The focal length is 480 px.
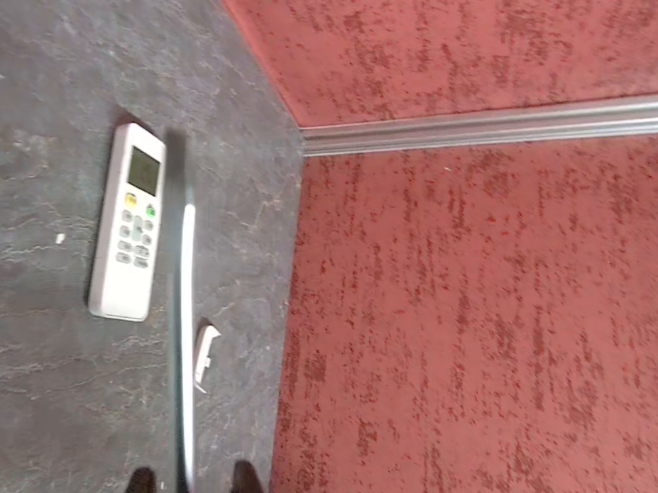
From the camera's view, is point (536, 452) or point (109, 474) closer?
point (109, 474)

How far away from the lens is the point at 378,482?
68.4 cm

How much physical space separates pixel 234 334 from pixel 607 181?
50.5 centimetres

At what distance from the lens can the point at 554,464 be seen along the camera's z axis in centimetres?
65.5

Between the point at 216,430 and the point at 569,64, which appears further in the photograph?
the point at 569,64

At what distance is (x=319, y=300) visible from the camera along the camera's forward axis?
2.494 ft

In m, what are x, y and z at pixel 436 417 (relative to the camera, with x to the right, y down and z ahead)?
(0.123, 0.202, 0.690)

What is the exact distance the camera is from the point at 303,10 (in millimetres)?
535

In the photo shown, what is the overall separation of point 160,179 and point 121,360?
13.3 centimetres

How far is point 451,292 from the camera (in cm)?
72.5

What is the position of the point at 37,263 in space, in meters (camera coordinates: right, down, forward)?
(-0.173, 0.010, 0.253)

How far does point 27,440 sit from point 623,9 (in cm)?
62.7

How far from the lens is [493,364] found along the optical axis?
69.3cm

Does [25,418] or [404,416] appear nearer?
[25,418]

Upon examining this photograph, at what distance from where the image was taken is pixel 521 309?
702 millimetres

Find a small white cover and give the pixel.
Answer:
[202, 354]

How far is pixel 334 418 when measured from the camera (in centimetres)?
71.4

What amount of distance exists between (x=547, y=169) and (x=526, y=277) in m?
0.140
